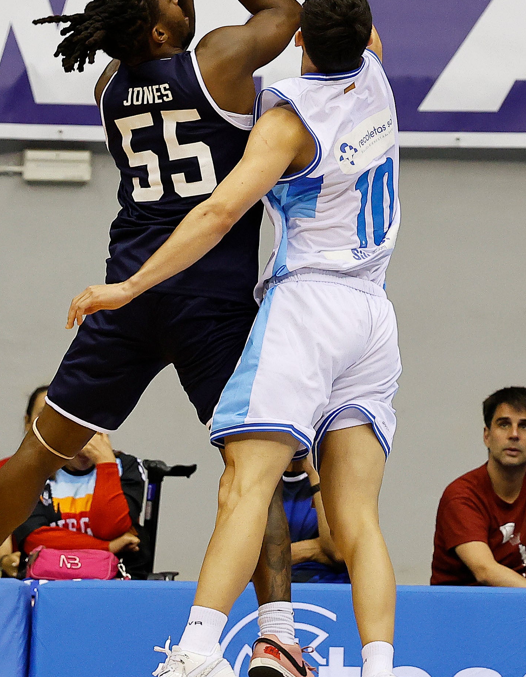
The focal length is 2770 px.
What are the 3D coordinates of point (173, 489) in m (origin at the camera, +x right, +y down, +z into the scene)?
(-0.52, 0.88, 16.19)

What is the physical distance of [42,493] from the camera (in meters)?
13.0

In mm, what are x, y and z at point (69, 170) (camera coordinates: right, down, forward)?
(-1156, -1003, 16558)

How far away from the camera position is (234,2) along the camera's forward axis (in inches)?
658

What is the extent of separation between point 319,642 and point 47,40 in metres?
6.05

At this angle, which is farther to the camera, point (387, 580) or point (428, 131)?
point (428, 131)

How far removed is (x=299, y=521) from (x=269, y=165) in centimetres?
557

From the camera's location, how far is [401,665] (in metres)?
11.4

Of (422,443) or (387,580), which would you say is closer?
(387,580)

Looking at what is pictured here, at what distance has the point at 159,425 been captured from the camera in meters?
16.3

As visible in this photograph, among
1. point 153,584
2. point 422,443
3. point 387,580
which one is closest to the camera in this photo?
point 387,580

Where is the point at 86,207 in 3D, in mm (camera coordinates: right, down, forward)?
(-1067, -789, 16705)

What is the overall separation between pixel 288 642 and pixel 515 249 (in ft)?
29.1

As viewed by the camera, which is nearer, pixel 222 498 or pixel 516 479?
pixel 222 498

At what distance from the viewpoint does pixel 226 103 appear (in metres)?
8.66

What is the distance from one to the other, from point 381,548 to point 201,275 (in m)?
1.08

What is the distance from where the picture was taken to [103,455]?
44.6 ft

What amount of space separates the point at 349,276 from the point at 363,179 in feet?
1.00

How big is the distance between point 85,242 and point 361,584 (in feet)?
28.8

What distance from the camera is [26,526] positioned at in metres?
13.3

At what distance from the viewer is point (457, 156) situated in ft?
55.6

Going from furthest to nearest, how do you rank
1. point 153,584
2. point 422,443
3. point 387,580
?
1. point 422,443
2. point 153,584
3. point 387,580

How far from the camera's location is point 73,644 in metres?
11.5
